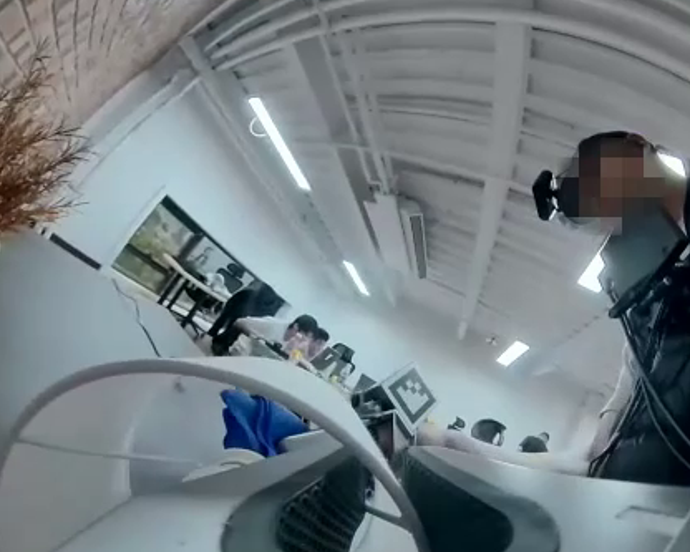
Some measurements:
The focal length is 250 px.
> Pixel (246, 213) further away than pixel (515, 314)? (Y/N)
Y
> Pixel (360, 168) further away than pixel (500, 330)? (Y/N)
N
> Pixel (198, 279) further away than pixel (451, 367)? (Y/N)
N
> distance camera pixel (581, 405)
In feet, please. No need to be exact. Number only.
10
